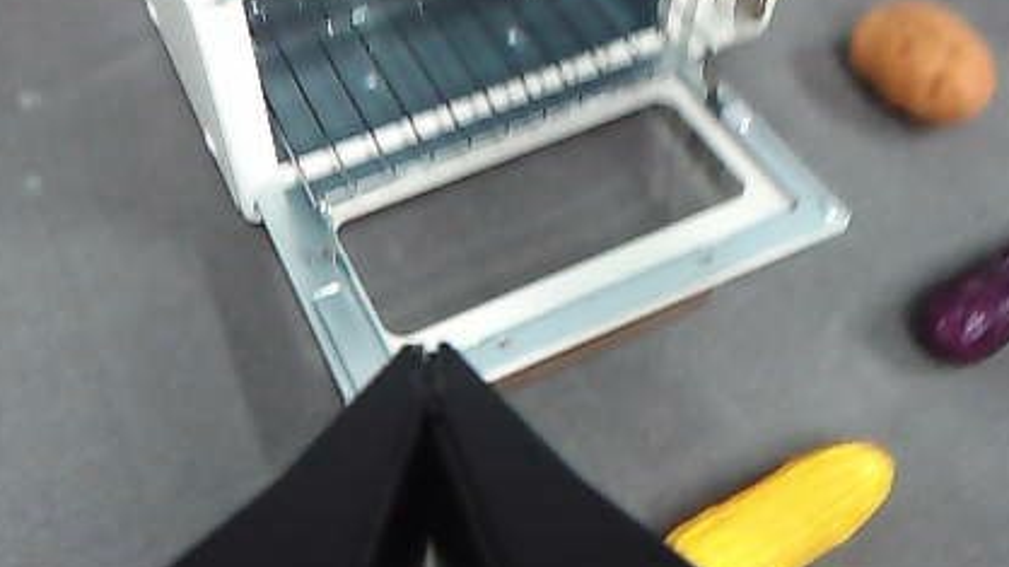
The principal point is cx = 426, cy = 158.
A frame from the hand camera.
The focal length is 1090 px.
Prompt: What is the 3D position of the potato relative to the camera, given as x, y, z in centimeters with axes x right, y down, z forward?
Response: 29.5, -6.6, 66.3

Prompt: Report the vector from the camera to the long yellow corn cob as three numbers in centimeters, with axes x right, y down, z forward.
Response: 14.8, 17.3, 49.6

